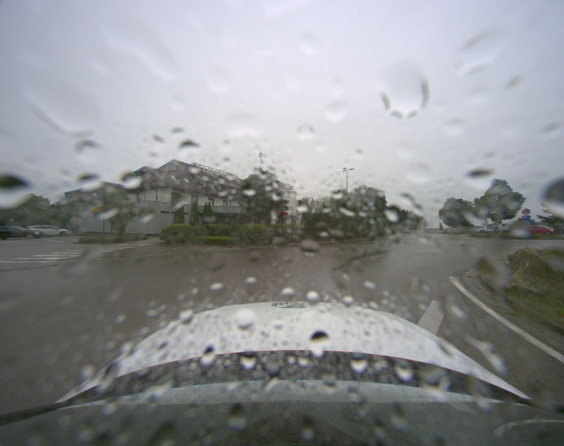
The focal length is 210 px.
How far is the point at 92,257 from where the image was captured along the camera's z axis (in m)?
9.98

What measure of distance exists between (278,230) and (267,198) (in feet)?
12.7

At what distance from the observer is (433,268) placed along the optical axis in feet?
22.0

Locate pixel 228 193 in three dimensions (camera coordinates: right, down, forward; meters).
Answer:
(-10.80, -5.28, 39.58)

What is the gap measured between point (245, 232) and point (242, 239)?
35.8 inches

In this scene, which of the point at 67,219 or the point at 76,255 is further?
the point at 67,219

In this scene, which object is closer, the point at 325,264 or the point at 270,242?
the point at 325,264

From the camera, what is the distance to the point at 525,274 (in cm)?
410

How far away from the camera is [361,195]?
3640cm

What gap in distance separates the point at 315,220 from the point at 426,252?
35.8ft

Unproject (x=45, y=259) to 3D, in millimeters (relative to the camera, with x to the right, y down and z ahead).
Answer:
(-10615, 1618, 9308)

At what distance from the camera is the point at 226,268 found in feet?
22.7

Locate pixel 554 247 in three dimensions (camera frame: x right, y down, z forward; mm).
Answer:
(15436, 1438, 12123)

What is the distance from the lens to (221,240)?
15996mm

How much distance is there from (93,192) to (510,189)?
240 ft

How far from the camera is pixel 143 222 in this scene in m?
22.6

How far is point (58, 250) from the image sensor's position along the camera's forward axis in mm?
11689

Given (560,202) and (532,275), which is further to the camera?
(560,202)

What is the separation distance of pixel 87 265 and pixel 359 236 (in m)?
24.2

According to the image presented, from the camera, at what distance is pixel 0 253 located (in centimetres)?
1078

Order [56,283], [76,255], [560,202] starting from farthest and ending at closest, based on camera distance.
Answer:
[560,202]
[76,255]
[56,283]

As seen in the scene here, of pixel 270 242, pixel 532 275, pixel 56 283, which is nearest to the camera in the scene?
pixel 532 275

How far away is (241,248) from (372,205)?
31.1 meters
